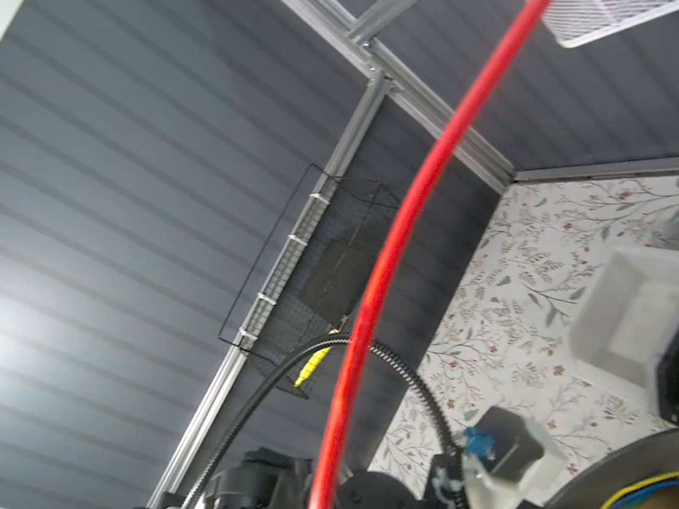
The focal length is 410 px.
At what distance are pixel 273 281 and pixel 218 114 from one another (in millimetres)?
305

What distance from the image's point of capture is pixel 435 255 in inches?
37.57

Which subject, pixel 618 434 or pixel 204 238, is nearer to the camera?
pixel 618 434

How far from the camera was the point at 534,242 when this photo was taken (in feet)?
2.689

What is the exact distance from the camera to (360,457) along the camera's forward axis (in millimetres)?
925

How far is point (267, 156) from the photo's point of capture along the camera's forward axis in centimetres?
77.0

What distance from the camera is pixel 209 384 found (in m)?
0.768

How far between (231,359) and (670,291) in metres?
0.696

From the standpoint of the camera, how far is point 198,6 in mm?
694

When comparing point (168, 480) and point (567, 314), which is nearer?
point (567, 314)

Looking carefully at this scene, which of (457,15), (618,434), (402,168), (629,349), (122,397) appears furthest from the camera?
(402,168)

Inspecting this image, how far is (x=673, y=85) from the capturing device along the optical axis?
591 millimetres

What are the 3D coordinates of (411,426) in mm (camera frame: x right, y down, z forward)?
(142, 331, 839)

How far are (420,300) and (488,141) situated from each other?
14.32 inches

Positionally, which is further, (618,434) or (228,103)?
(228,103)

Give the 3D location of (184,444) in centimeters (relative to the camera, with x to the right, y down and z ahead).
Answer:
(-29.9, 34.0, 74.4)

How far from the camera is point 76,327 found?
662mm

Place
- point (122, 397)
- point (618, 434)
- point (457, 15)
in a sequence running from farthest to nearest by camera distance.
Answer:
point (122, 397) → point (457, 15) → point (618, 434)

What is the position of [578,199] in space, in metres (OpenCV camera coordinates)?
(0.433, -0.095, 0.785)

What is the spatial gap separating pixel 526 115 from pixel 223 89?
22.13 inches

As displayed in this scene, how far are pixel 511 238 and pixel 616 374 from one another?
33.9 centimetres

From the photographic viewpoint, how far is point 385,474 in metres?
0.239

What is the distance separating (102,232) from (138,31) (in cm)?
32.0
